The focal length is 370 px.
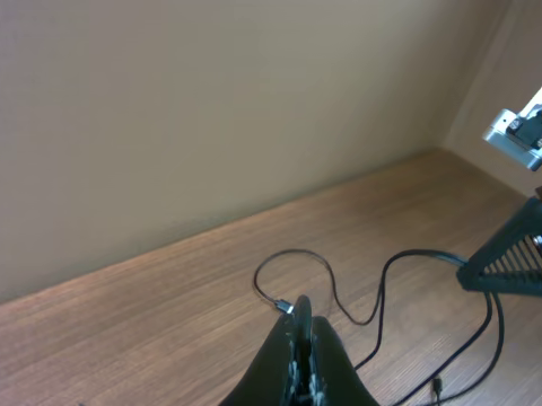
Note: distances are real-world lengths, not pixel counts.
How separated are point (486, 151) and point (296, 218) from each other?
1.943 ft

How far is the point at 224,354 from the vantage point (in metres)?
0.456

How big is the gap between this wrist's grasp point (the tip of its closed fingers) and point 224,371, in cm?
38.9

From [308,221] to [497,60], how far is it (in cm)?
62.5

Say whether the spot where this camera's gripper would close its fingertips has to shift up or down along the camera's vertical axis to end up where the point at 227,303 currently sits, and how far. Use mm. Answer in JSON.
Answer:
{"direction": "down", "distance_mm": 106}

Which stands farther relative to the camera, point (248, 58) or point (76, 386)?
point (248, 58)

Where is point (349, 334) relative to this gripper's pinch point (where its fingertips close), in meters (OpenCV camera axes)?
(0.100, 0.148, 0.401)

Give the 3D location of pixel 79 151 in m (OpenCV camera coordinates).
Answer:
(-0.215, -0.058, 0.435)

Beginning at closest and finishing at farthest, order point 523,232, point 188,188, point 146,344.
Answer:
point 523,232 → point 146,344 → point 188,188

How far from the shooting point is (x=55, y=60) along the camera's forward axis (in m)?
0.368

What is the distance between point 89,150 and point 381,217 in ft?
1.669

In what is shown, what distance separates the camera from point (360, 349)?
479 mm

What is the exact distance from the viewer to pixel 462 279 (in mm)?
255

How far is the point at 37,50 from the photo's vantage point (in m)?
0.355

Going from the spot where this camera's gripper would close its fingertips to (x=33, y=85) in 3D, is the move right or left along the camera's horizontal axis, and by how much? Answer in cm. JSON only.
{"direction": "left", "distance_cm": 23.4}

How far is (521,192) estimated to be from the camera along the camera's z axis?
856 millimetres

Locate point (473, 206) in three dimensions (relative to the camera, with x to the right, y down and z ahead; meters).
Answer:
(0.453, 0.009, 0.776)

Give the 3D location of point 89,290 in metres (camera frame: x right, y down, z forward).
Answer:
(-0.238, 0.116, 0.506)

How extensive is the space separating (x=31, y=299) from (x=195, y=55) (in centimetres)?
36.7

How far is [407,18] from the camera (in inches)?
24.04

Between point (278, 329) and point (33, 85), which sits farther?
point (33, 85)

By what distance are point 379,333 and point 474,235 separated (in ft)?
1.139

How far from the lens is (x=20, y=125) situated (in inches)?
15.20

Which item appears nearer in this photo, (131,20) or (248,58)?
(131,20)

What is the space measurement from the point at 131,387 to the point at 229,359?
0.360 ft

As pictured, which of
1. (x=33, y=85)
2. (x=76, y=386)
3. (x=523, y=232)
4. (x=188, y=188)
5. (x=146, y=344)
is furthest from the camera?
(x=188, y=188)

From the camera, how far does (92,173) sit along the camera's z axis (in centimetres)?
45.9
